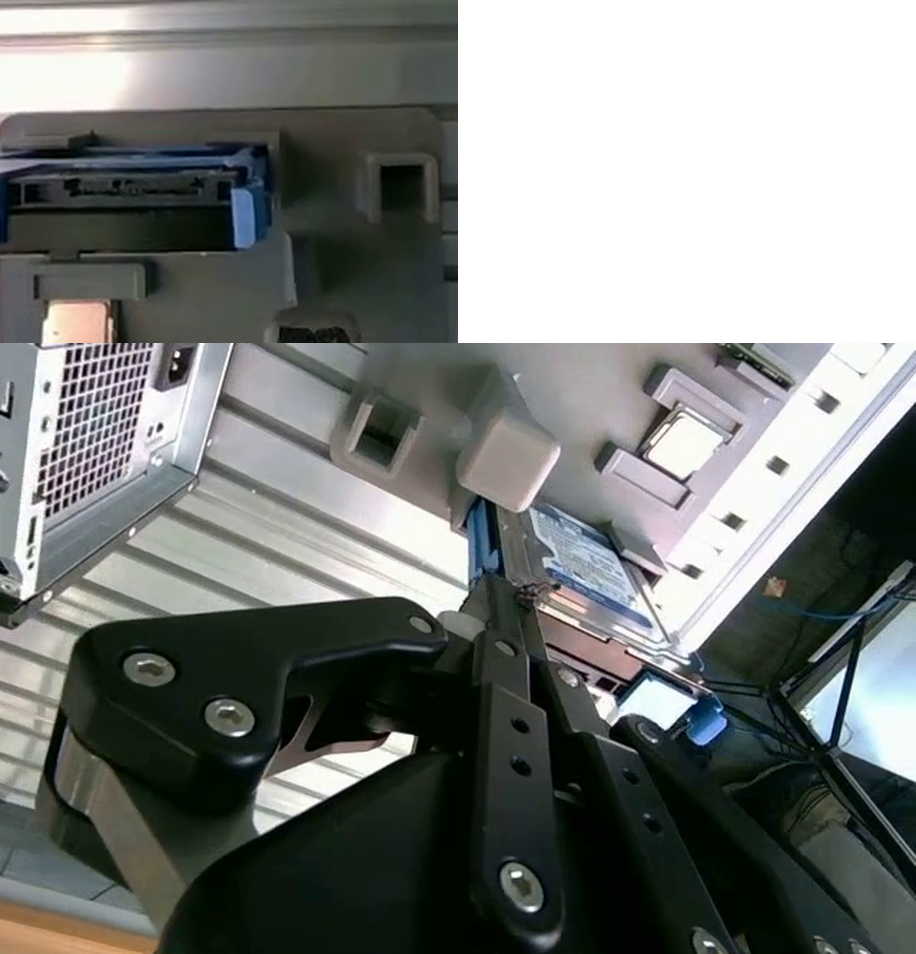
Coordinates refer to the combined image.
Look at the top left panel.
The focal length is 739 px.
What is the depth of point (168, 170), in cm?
22.5
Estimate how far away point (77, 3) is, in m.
0.37
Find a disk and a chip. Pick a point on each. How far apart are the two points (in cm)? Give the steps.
Disk: at (77, 196), depth ≈ 21.3 cm
Chip: at (71, 336), depth ≈ 34.7 cm
Offset across the image ≈ 9.8 cm
Depth offset = 34.7 − 21.3 = 13.4 cm
Straight-line distance = √(offset across the image² + depth offset²) = √(9.8² + 13.4²) = 16.6 cm
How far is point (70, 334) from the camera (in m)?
0.35
